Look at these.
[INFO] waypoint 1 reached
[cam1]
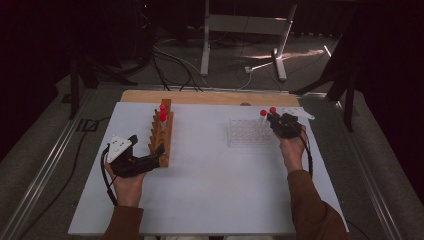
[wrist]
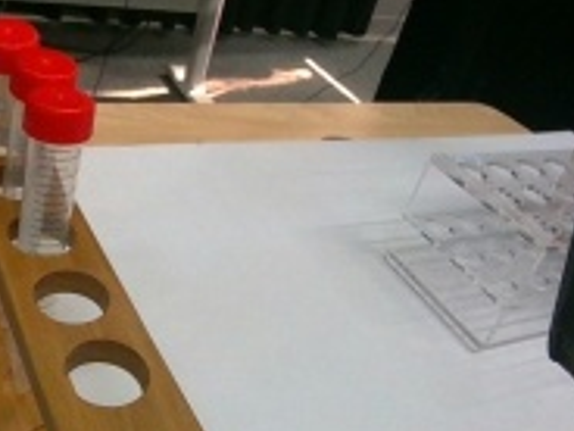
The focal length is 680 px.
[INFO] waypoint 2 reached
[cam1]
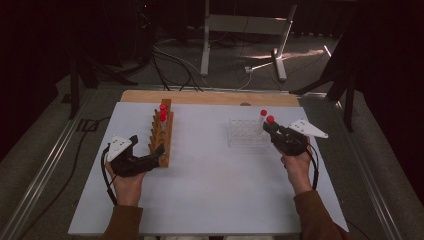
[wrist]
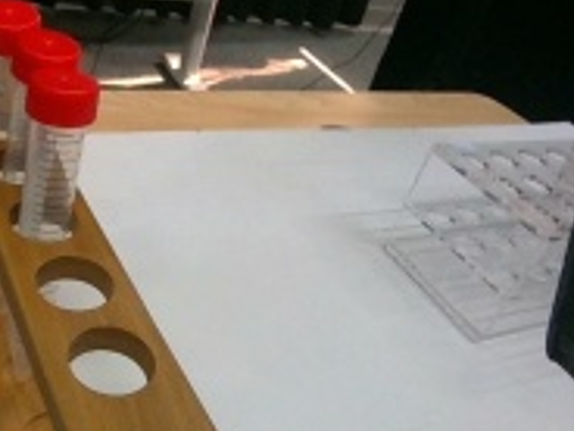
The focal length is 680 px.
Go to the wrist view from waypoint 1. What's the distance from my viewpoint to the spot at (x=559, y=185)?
The spot at (x=559, y=185) sits about 0.41 metres away.

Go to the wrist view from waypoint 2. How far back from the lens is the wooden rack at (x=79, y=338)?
Maybe 0.17 metres.

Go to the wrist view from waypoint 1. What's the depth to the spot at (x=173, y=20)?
The camera is 2.34 metres from the spot at (x=173, y=20).

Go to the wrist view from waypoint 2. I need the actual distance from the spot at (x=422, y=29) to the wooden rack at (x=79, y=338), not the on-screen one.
1.55 metres

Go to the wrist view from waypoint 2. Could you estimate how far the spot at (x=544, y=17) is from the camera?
Looks like 1.43 metres.

